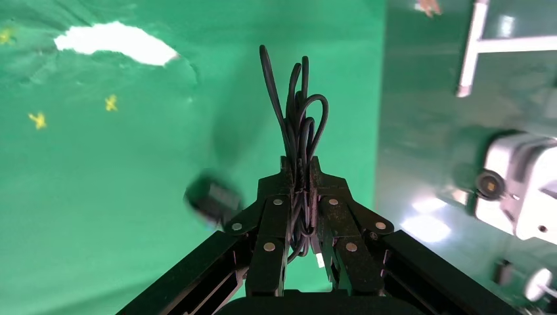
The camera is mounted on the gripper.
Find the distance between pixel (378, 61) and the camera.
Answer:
39.2 cm
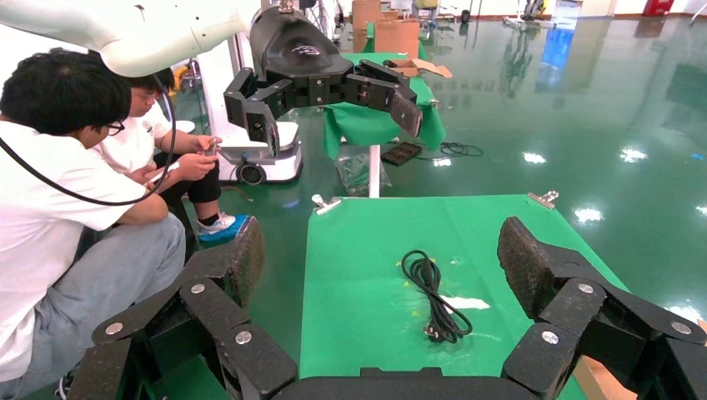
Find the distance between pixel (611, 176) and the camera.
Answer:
239.6 cm
